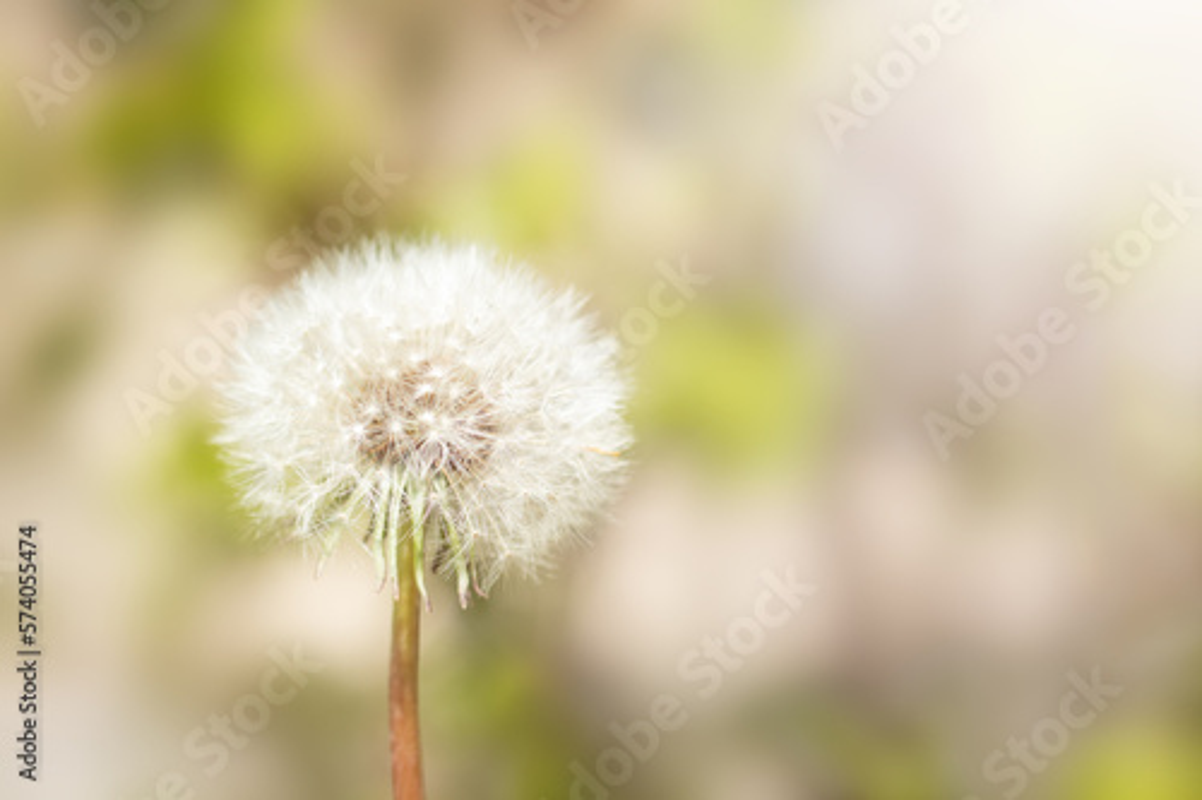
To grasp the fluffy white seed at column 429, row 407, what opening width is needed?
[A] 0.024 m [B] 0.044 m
B

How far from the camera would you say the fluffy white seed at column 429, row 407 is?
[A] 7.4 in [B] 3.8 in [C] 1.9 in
A

